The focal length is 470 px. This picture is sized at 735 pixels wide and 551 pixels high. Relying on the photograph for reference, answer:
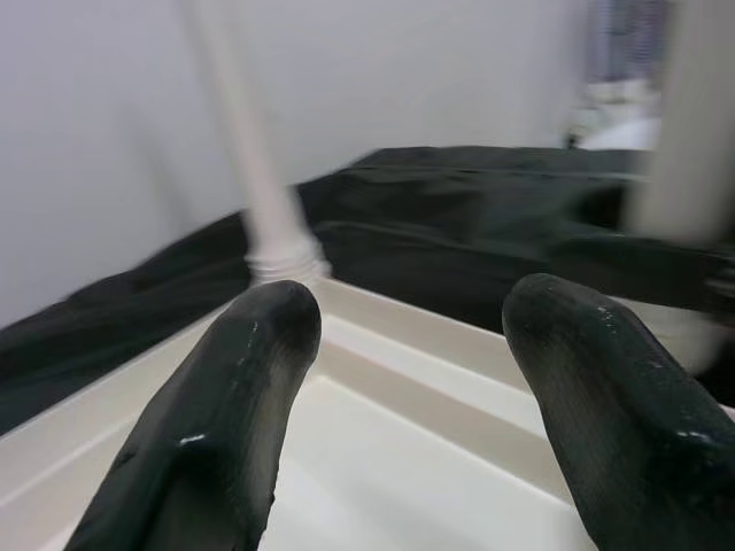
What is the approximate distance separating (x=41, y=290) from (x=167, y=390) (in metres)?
0.46

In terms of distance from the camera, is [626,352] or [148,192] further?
[148,192]

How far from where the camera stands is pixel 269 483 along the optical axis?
73 millimetres

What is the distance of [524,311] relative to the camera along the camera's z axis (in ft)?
0.30

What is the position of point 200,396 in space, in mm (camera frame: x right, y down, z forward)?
(-22, 16, 60)

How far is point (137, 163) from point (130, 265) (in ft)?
0.36

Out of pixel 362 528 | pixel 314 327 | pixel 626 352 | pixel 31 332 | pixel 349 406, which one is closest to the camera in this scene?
pixel 626 352

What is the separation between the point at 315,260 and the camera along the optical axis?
35.5cm

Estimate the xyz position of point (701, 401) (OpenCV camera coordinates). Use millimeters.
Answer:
(42, 16, 58)

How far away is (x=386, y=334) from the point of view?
0.32 meters

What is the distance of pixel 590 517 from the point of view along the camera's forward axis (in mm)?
69

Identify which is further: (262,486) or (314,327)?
(314,327)

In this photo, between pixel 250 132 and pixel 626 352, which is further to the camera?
pixel 250 132

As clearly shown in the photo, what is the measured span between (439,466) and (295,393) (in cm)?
17.5

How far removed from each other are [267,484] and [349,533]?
0.17 metres

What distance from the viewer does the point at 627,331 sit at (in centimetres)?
6.8

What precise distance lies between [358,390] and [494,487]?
0.341 feet

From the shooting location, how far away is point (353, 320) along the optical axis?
0.34 m

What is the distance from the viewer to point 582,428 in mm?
71

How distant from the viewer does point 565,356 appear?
75 millimetres

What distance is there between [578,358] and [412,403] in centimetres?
21.6

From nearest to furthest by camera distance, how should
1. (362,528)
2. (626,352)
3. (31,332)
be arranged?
(626,352)
(362,528)
(31,332)

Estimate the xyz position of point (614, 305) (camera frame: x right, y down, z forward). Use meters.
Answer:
(0.040, 0.005, 0.074)
